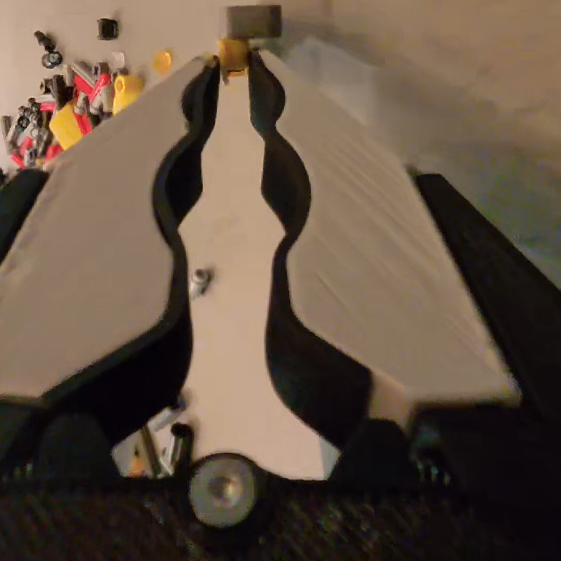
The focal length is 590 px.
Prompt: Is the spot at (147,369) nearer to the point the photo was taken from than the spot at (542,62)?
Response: yes

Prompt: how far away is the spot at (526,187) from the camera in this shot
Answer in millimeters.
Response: It's about 118 millimeters away.

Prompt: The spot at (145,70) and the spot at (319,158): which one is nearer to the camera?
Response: Closer: the spot at (319,158)

